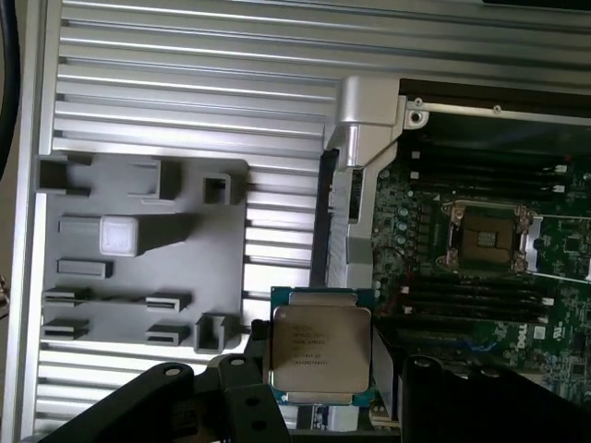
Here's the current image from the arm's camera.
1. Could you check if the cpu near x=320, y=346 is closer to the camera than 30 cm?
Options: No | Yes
Yes
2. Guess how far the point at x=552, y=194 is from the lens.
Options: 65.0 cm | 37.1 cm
37.1 cm
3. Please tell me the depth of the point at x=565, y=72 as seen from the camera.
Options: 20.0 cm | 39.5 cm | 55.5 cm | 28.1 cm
39.5 cm
